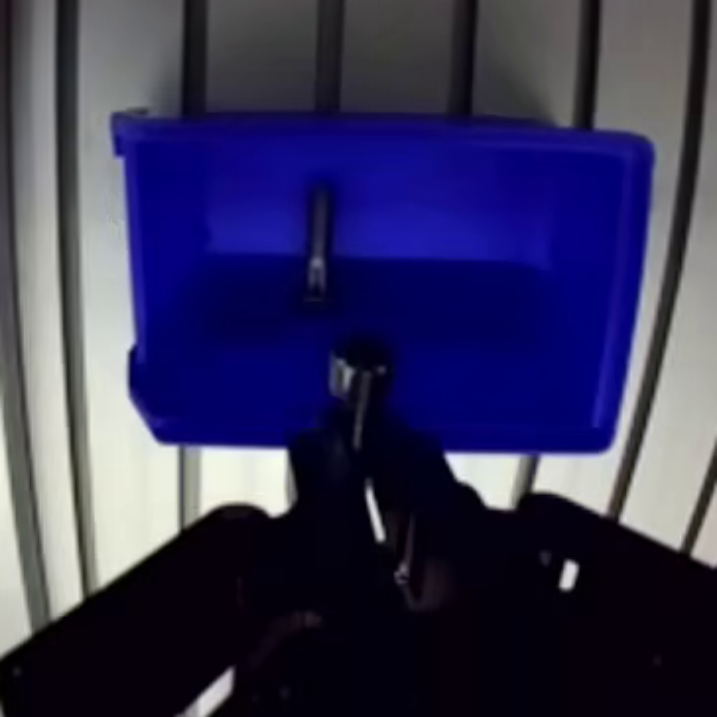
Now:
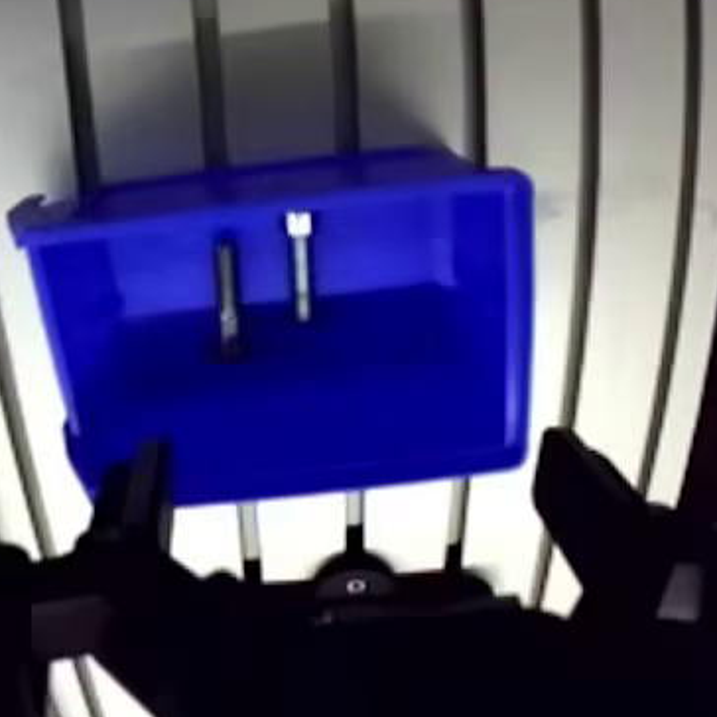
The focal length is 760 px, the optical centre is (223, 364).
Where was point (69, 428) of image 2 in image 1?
[135, 354]
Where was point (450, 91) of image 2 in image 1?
[563, 70]
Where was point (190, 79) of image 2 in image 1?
[309, 20]
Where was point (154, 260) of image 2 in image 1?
[248, 197]
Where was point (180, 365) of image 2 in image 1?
[260, 309]
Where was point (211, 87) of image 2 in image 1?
[329, 32]
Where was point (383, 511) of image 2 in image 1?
hidden
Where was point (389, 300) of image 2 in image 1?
[480, 271]
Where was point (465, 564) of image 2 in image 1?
hidden
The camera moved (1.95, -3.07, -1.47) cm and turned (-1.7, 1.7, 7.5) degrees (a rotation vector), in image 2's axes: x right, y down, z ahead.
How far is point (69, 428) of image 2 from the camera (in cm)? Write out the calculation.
Same point in image 1: (135, 354)
Lens distortion: small
Without the rotation = (135, 354) rotated by (1.7, -1.7, -7.5) degrees = (110, 345)
Parallax in y = 345 - 428 = -83 px
Pixels from centre = 345 - 364 = -19 px
Depth = (focal length * move down - pixels from centre * move ahead) / parallax = (760 * (-3.07) - (-19) * (-1.47)) / (-83) = (-2333.2 - 27.93) / (-83) = -2361.13 / (-83) = 28.4 cm
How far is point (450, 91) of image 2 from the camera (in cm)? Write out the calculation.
Same point in image 1: (563, 70)
Lens distortion: too large to triangulate
Depth by eye: about 26.5 cm
